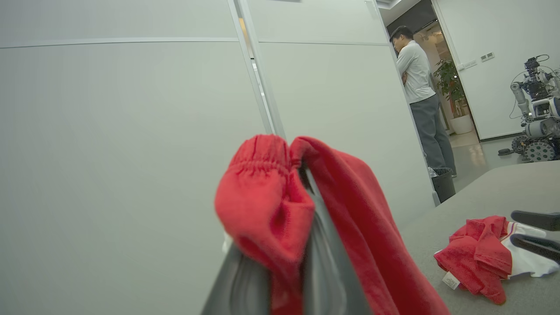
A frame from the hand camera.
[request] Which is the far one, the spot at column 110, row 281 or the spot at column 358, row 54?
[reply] The spot at column 358, row 54.
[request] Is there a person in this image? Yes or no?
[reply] Yes.
